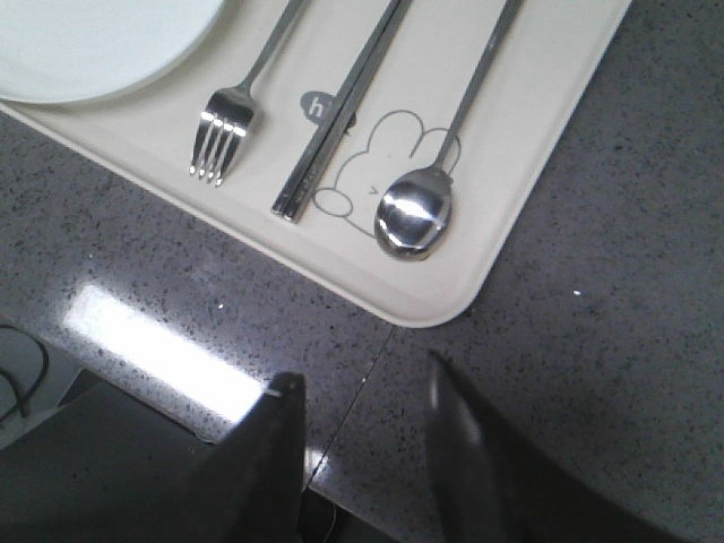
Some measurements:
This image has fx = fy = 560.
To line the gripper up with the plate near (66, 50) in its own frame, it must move 7.0 cm up.
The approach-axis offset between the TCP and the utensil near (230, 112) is 18.9 cm.
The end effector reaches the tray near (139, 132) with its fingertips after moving 11.9 cm left, 2.9 cm up and 19.9 cm forward.
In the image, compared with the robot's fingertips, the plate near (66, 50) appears higher.
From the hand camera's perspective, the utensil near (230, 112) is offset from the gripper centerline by 4.1 cm up.
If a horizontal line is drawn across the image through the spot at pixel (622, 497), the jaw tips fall above it.
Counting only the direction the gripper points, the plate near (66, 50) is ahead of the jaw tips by 21.8 cm.
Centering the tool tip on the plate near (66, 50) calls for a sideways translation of 15.9 cm left.
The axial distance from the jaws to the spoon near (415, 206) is 16.9 cm.
